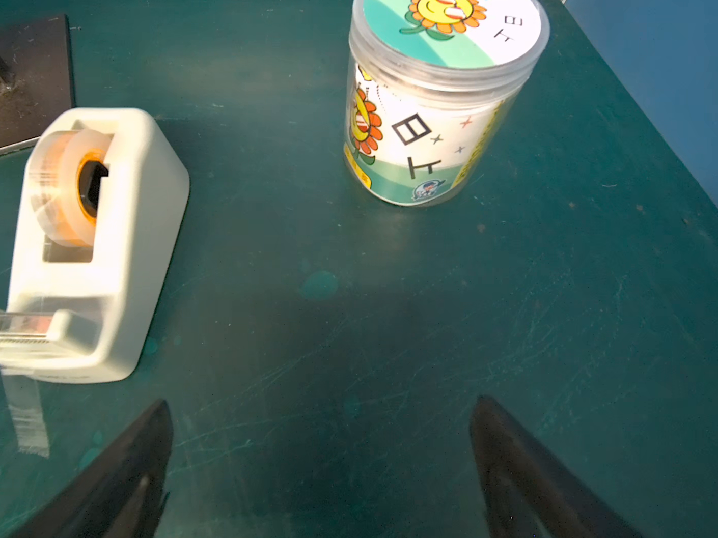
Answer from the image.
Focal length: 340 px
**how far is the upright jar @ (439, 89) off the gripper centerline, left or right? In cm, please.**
5.5 centimeters right.

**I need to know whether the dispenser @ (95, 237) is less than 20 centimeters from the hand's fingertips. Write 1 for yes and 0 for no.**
1

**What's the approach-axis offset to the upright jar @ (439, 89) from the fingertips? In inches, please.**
4.0 inches.

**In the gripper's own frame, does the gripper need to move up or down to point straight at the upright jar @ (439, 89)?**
Up.

